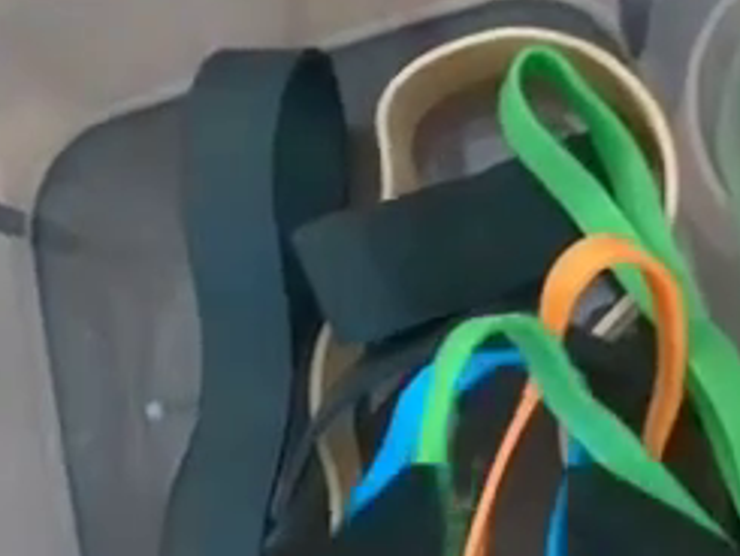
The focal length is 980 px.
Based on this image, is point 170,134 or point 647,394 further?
point 170,134

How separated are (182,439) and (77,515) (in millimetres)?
26

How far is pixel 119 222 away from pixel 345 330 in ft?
0.234

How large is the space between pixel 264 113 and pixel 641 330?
0.202ft

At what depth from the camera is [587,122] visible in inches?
5.83

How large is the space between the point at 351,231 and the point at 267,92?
25mm

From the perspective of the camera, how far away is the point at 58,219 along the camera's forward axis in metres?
0.193

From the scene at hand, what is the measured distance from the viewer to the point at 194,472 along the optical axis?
147 mm

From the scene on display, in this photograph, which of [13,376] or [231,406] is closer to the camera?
[231,406]

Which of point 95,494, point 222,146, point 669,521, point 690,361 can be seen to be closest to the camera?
point 669,521

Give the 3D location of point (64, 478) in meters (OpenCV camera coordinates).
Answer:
(-0.058, 0.038, 0.185)

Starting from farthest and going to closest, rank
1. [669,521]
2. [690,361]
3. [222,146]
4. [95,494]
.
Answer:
[95,494] > [222,146] > [690,361] > [669,521]

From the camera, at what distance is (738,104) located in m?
0.160

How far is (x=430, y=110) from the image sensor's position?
164mm

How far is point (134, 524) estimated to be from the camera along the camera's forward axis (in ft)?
0.590

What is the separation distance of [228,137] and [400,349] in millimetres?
39

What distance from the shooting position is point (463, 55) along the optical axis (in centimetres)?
15.7

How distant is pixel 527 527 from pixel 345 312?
0.046 m

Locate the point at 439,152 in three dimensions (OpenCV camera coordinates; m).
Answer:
(0.012, -0.021, 0.169)

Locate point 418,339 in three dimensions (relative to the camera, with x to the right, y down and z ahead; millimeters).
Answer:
(7, 9, 139)

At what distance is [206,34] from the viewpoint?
18.9 cm

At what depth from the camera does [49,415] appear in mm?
188

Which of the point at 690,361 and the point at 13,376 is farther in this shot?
the point at 13,376
